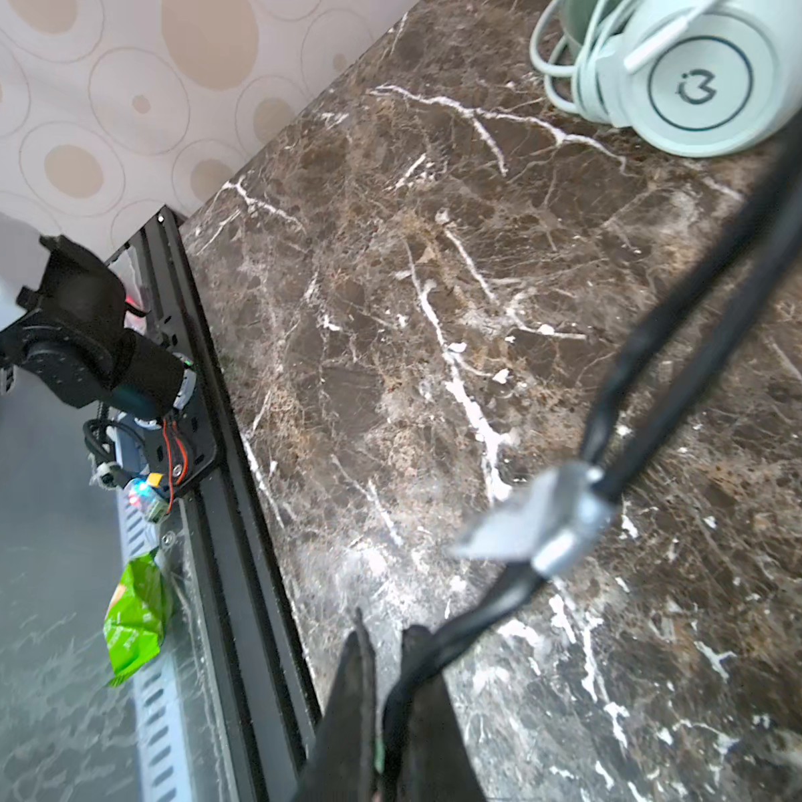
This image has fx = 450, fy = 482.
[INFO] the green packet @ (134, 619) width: 38 mm
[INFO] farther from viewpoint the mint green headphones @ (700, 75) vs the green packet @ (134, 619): the green packet
